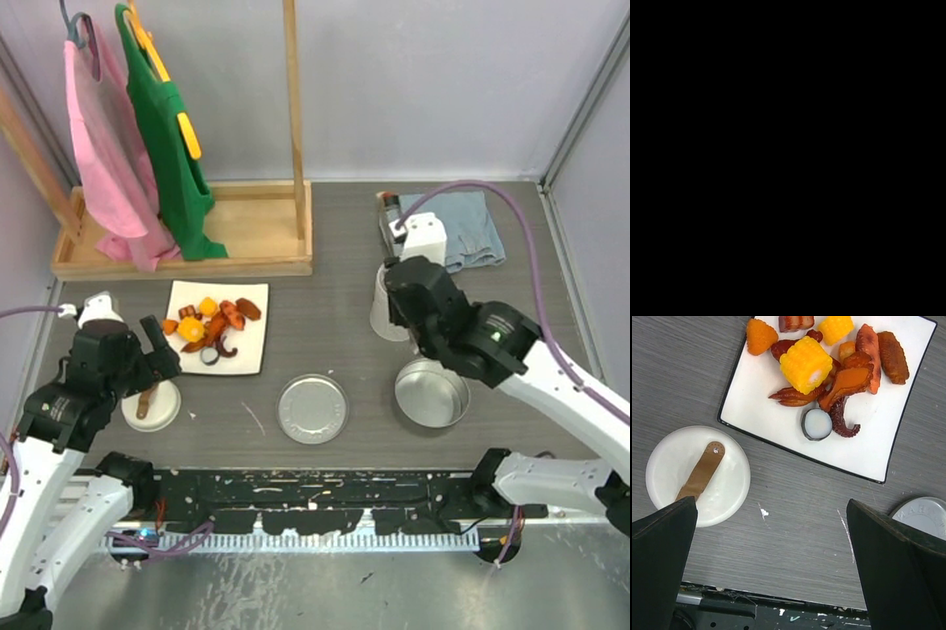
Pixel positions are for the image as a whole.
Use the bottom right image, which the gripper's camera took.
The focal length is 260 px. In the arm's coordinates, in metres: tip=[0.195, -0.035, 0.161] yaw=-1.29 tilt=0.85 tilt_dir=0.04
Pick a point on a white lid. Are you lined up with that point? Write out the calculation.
White lid: at (725, 486)
Spot straight below the gripper: (740, 482)
Offset right in the image ~ -0.017 m
Offset up in the image ~ -0.004 m
Image right, in the arm's axes = (cos(yaw), sin(yaw)) = (cos(-1.29), sin(-1.29)) = (0.277, -0.961)
Image up, in the arm's axes = (-sin(yaw), cos(yaw)) = (0.961, 0.277)
Move = offset right * image right + offset up * image up = -0.017 * (0.277, -0.961) + (-0.004) * (0.961, 0.277) = (-0.009, 0.015) m
Target = tip + move = (0.195, -0.035) + (-0.009, 0.015) = (0.186, -0.020) m
Distance to move = sqrt((-0.009)**2 + 0.015**2) = 0.017 m
Lined up (within 0.02 m)? 0.017 < 0.02, so yes
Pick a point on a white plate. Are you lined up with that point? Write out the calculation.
White plate: at (762, 389)
Spot straight below the gripper: (740, 482)
Offset right in the image ~ 0.024 m
Offset up in the image ~ 0.101 m
Image right, in the arm's axes = (cos(yaw), sin(yaw)) = (cos(-1.29), sin(-1.29)) = (0.277, -0.961)
Image up, in the arm's axes = (-sin(yaw), cos(yaw)) = (0.961, 0.277)
Move = offset right * image right + offset up * image up = 0.024 * (0.277, -0.961) + 0.101 * (0.961, 0.277) = (0.104, 0.005) m
Target = tip + move = (0.195, -0.035) + (0.104, 0.005) = (0.299, -0.030) m
Distance to move = sqrt(0.104**2 + 0.005**2) = 0.104 m
Lined up (within 0.02 m)? 0.104 >= 0.02, so no
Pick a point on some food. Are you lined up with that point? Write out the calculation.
Food: at (809, 364)
Spot straight below the gripper: (740, 482)
Offset right in the image ~ 0.059 m
Offset up in the image ~ 0.116 m
Image right, in the arm's axes = (cos(yaw), sin(yaw)) = (cos(-1.29), sin(-1.29)) = (0.277, -0.961)
Image up, in the arm's axes = (-sin(yaw), cos(yaw)) = (0.961, 0.277)
Move = offset right * image right + offset up * image up = 0.059 * (0.277, -0.961) + 0.116 * (0.961, 0.277) = (0.128, -0.025) m
Target = tip + move = (0.195, -0.035) + (0.128, -0.025) = (0.323, -0.060) m
Distance to move = sqrt(0.128**2 + (-0.025)**2) = 0.130 m
Lined up (within 0.02 m)? 0.130 >= 0.02, so no
